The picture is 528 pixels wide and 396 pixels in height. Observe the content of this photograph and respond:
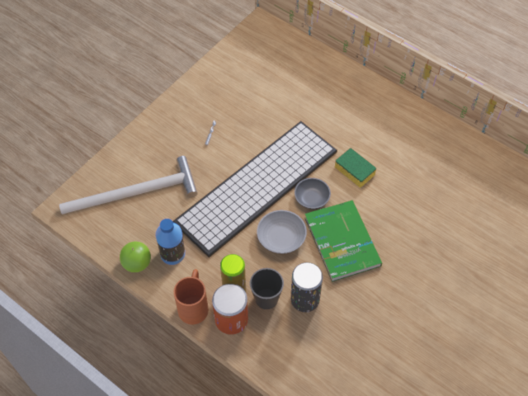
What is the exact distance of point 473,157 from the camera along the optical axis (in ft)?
6.486

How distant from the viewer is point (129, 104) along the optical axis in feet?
10.020

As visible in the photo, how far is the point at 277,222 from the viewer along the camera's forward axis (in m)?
1.871

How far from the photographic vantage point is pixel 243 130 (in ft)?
6.645

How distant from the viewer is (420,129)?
202.5cm

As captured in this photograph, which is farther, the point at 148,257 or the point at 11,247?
the point at 11,247

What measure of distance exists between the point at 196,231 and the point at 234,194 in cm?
13.5

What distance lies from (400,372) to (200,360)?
965 millimetres

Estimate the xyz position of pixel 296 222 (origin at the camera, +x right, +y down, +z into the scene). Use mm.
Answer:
(77, 58, 1860)

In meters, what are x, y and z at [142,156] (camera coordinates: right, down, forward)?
(-0.307, -0.105, 1.984)

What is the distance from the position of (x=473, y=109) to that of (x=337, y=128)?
34.5 cm

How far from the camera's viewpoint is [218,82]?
6.932 ft

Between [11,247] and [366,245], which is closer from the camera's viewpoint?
[366,245]

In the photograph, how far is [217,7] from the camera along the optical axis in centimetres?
333.1

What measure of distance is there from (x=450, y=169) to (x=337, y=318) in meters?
0.502

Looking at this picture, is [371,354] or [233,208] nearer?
[371,354]

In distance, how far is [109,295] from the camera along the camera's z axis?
261.9 cm
